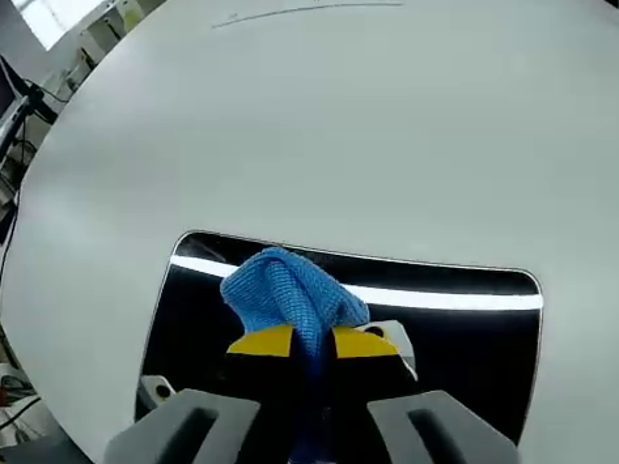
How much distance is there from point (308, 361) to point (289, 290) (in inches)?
1.19

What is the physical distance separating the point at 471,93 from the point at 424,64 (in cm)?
5.3

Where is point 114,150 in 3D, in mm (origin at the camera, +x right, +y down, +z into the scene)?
(-223, -88, 247)

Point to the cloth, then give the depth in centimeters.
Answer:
[289, 292], 11.1 centimeters

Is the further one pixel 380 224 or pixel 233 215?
pixel 233 215

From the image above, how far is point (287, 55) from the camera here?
24.0 cm

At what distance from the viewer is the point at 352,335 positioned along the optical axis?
0.314 feet

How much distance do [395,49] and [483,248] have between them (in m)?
0.203

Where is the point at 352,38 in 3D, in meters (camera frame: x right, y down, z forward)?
(0.048, -0.201, 0.233)

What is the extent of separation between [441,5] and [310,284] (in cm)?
38.9

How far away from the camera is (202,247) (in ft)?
0.559

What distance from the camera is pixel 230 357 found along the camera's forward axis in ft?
0.261

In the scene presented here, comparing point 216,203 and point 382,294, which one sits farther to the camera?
point 216,203

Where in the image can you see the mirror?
(479,344)

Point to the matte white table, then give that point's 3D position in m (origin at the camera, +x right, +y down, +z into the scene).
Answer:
(388, 109), at (0.061, -0.092, 0.187)

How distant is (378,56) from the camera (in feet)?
0.702

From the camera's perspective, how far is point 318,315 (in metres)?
0.107

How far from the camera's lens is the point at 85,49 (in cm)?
249.9

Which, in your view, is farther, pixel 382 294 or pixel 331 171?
pixel 331 171

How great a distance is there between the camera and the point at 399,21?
235 millimetres
